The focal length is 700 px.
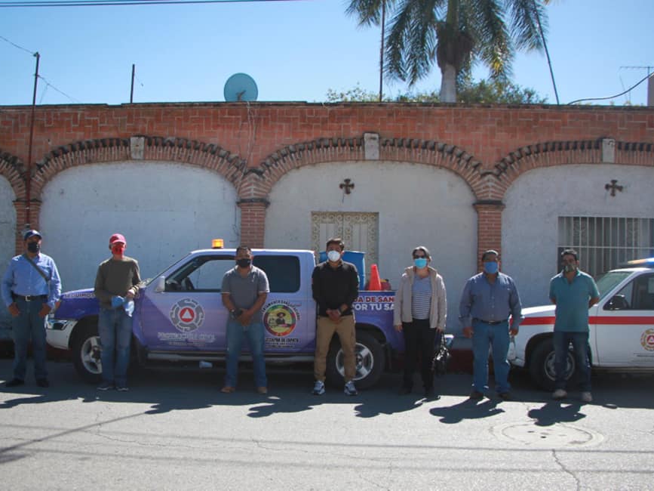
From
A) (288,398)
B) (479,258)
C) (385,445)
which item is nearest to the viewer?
(385,445)

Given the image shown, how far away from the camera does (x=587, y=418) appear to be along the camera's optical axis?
7.29m

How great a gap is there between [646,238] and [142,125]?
9.61 meters

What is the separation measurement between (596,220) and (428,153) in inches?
132

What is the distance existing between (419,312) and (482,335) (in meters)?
0.78

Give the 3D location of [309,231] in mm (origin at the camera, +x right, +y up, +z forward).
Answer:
(-319, 256, 12773)

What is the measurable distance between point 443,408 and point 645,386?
11.3 ft

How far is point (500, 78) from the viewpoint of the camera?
21.6 m

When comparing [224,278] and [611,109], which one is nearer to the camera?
[224,278]

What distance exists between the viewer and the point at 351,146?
12759 mm

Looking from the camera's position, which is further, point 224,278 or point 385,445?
point 224,278

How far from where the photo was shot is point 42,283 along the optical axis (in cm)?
853

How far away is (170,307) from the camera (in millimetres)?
8669

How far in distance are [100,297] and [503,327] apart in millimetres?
4783

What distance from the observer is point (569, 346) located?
877 cm

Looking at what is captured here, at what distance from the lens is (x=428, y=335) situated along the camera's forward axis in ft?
27.2

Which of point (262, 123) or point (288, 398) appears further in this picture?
point (262, 123)

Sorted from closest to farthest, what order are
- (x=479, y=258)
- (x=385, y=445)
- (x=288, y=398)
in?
(x=385, y=445), (x=288, y=398), (x=479, y=258)

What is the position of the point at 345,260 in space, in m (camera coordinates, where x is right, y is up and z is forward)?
(0.24, -0.20, 9.38)

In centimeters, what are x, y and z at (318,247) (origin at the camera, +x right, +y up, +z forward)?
(-15, -3, 1283)

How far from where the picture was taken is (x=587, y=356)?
27.5 ft

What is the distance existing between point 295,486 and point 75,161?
9998mm

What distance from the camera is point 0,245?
13.3 m
